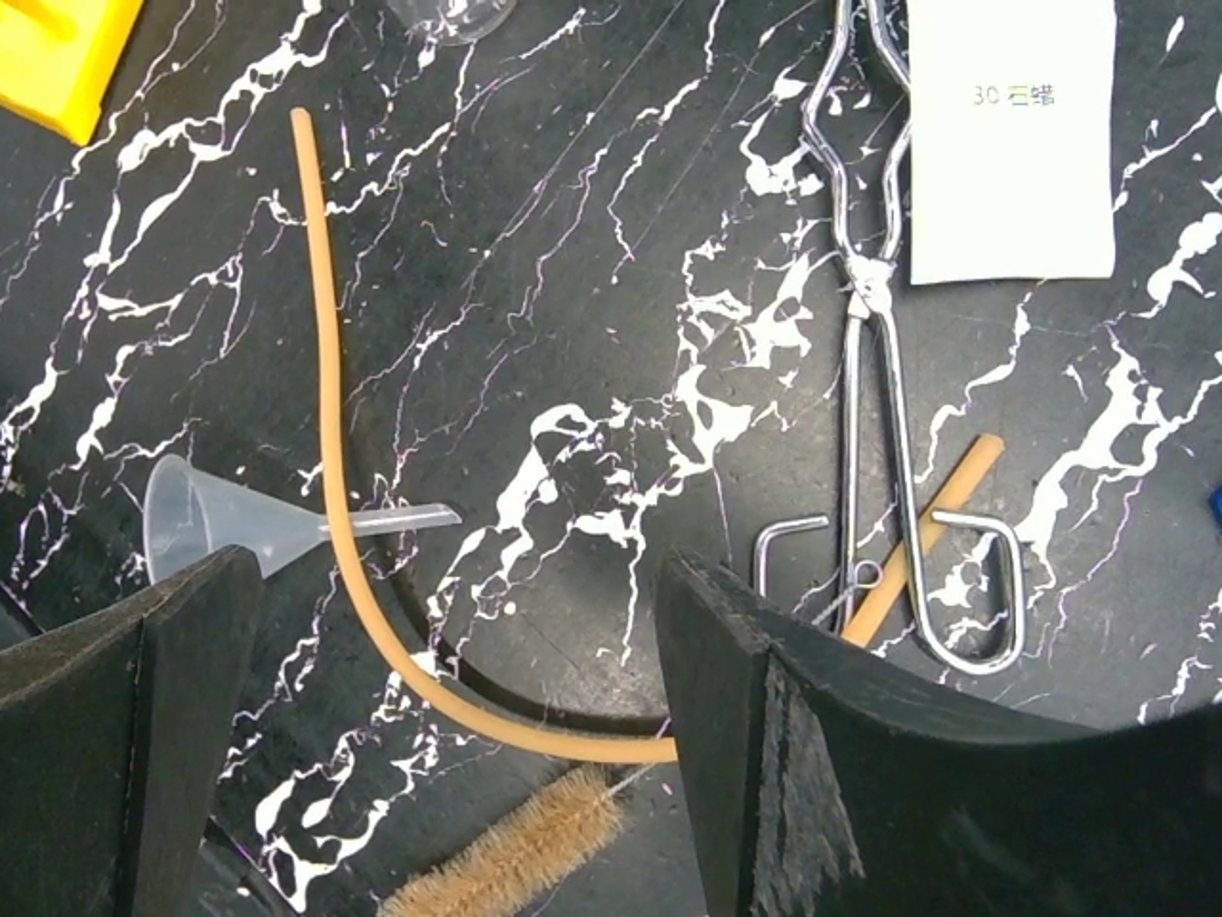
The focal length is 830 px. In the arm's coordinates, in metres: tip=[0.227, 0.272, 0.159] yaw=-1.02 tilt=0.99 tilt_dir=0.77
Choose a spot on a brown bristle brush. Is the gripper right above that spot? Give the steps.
Brown bristle brush: pixel (545, 839)
Where the gripper would land: (595, 549)
Error right in the picture ~ -0.015 m
Error up in the picture ~ -0.094 m
Picture right, in the arm's axes = (cos(yaw), sin(yaw)) = (cos(-1.02), sin(-1.02)) = (0.523, -0.852)
Picture up, in the arm's axes = (-sin(yaw), cos(yaw)) = (0.852, 0.523)
Move = error right * picture right + error up * picture up = -0.015 * (0.523, -0.852) + (-0.094) * (0.852, 0.523) = (-0.088, -0.036) m
Goal = tip + move = (0.227, 0.272) + (-0.088, -0.036) = (0.139, 0.236) m
Distance to move = sqrt((-0.088)**2 + (-0.036)**2) = 0.095 m
Lined up (within 0.02 m)? 0.095 >= 0.02, so no
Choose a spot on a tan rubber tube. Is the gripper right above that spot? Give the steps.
Tan rubber tube: pixel (556, 744)
Where the gripper would land: (595, 549)
Error right in the picture ~ -0.010 m
Error up in the picture ~ -0.063 m
Picture right, in the arm's axes = (cos(yaw), sin(yaw)) = (cos(-1.02), sin(-1.02)) = (0.523, -0.852)
Picture up, in the arm's axes = (-sin(yaw), cos(yaw)) = (0.852, 0.523)
Move = error right * picture right + error up * picture up = -0.010 * (0.523, -0.852) + (-0.063) * (0.852, 0.523) = (-0.059, -0.024) m
Goal = tip + move = (0.227, 0.272) + (-0.059, -0.024) = (0.168, 0.248) m
Distance to move = sqrt((-0.059)**2 + (-0.024)**2) = 0.064 m
Lined up (within 0.02 m)? 0.064 >= 0.02, so no
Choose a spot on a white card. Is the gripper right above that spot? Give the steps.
White card: pixel (1007, 56)
Where the gripper would land: (595, 549)
Error right in the picture ~ 0.129 m
Error up in the picture ~ 0.146 m
Picture right, in the arm's axes = (cos(yaw), sin(yaw)) = (cos(-1.02), sin(-1.02)) = (0.523, -0.852)
Picture up, in the arm's axes = (-sin(yaw), cos(yaw)) = (0.852, 0.523)
Move = error right * picture right + error up * picture up = 0.129 * (0.523, -0.852) + 0.146 * (0.852, 0.523) = (0.192, -0.034) m
Goal = tip + move = (0.227, 0.272) + (0.192, -0.034) = (0.419, 0.238) m
Distance to move = sqrt(0.192**2 + (-0.034)**2) = 0.195 m
Lined up (within 0.02 m)? 0.195 >= 0.02, so no
